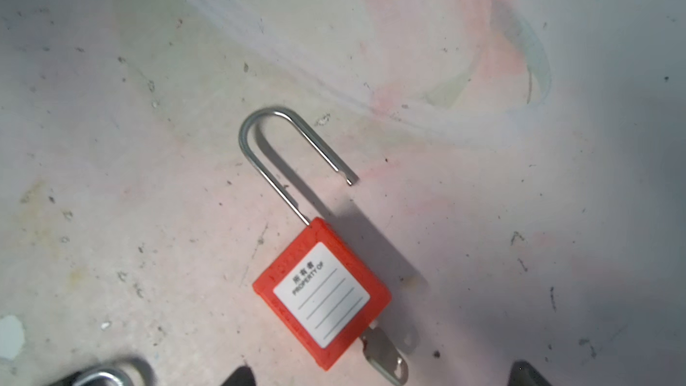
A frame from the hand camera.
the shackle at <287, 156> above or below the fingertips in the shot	above
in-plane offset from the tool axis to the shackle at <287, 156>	4.2 centimeters left, 3.0 centimeters up
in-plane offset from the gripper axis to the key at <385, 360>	0.5 centimeters right, 4.5 centimeters down
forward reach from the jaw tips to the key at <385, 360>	4.1 centimeters
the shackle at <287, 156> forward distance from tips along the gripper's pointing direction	9.2 centimeters
